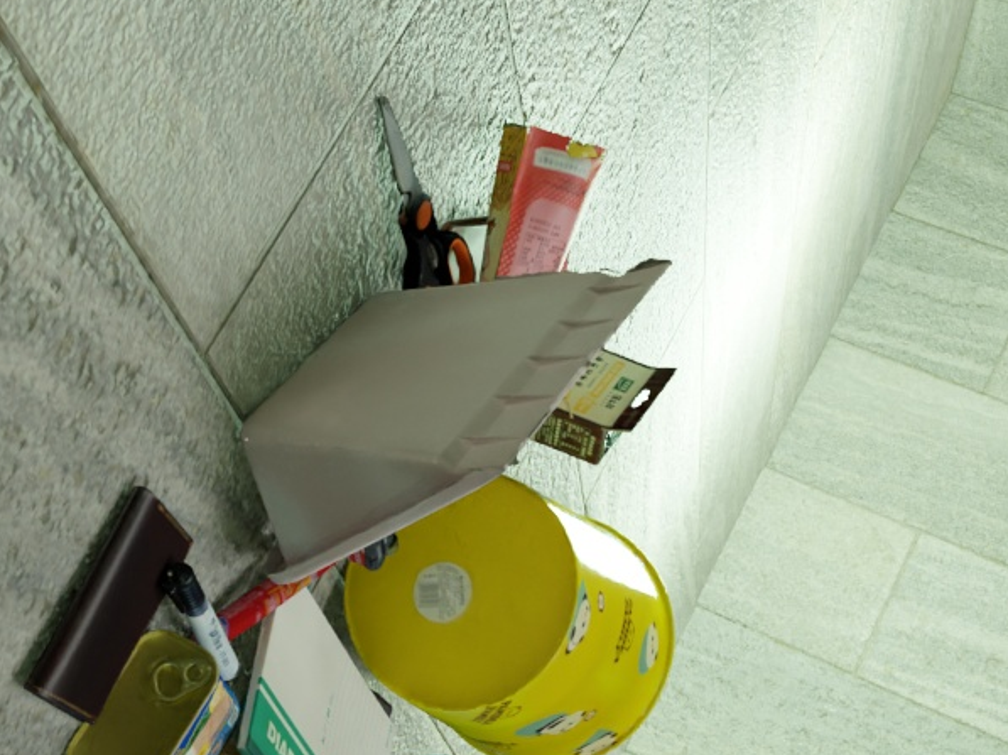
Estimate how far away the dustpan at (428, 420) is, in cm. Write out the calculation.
Edge pixels: (253, 480), (668, 267)
Physical size across the line of sight ≈ 28.3 cm
Size in the image = sqrt((668 - 253)^2 + (480 - 267)^2) = 466 px
Focal length ≈ 1550 px
Depth = focal length * physical size / size in the image = 1550 * 28.3 / 466 = 94.1 cm
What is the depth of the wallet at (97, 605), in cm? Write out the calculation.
Edge pixels: (165, 505), (52, 706)
Physical size across the line of sight ≈ 12.6 cm
Size in the image = sqrt((165 - 52)^2 + (706 - 505)^2) = 231 px
Depth = focal length * physical size / size in the image = 1550 * 12.6 / 231 = 84.5 cm
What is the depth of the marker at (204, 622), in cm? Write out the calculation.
Edge pixels: (169, 564), (234, 680)
Physical size across the line of sight ≈ 7.9 cm
Size in the image = sqrt((234 - 169)^2 + (680 - 564)^2) = 133 px
Depth = focal length * physical size / size in the image = 1550 * 7.9 / 133 = 92.1 cm
